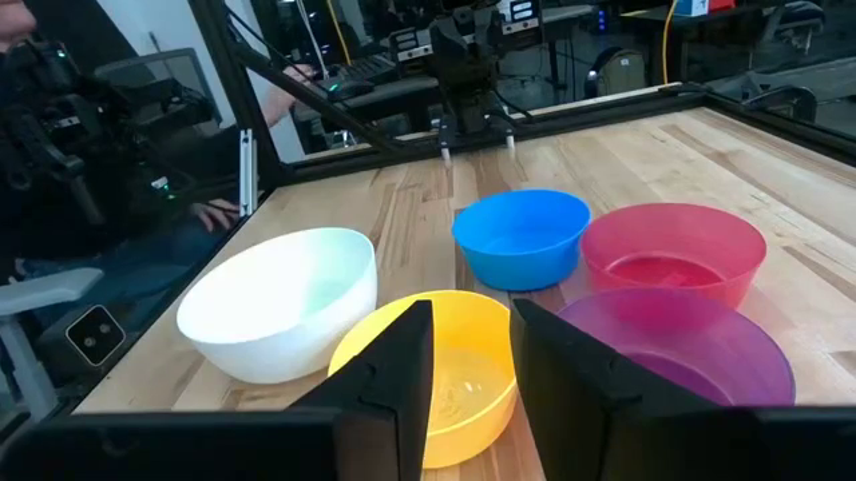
(1) Would a person facing the camera need to reach to their left to get the larger white bowl seen at (272, 309)?
Solution: No
(2) Could the gripper sweep through the whole left half of the photo and hit the larger white bowl seen at (272, 309)?
Solution: Yes
